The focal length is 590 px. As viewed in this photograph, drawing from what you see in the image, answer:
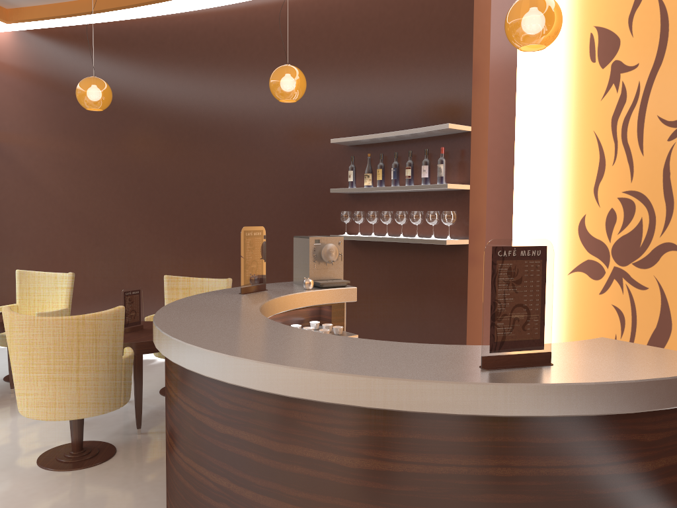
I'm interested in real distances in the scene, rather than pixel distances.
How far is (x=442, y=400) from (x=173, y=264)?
5.41 m

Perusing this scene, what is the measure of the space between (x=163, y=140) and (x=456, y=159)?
140 inches

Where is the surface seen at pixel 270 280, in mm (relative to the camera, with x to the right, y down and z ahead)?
(-707, 272, 6113)

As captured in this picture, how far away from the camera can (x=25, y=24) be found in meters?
7.11

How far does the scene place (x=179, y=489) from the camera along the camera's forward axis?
2451 millimetres

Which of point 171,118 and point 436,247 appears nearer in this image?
point 436,247

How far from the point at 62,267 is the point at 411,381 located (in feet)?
21.3

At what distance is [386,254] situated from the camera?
17.2 feet

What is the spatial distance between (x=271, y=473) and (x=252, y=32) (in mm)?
5123

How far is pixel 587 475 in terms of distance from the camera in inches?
70.6

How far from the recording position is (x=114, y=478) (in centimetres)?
352

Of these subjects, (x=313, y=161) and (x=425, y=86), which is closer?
(x=425, y=86)

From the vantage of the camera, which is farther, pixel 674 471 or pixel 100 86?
pixel 100 86

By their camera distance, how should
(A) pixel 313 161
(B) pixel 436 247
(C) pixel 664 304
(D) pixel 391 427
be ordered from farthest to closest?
(A) pixel 313 161 > (B) pixel 436 247 > (C) pixel 664 304 > (D) pixel 391 427

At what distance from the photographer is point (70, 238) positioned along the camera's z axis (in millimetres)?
7092

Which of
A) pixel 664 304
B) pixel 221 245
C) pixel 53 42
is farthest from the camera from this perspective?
pixel 53 42

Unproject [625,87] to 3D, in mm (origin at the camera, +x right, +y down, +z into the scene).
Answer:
(2045, -1184, 4174)

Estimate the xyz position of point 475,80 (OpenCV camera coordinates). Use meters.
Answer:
(1.05, -1.33, 4.49)

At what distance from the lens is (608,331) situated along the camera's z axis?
434cm

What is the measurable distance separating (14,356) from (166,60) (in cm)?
410

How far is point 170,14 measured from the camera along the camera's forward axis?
649cm

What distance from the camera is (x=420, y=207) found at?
4932 millimetres

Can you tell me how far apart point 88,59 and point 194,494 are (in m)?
6.06
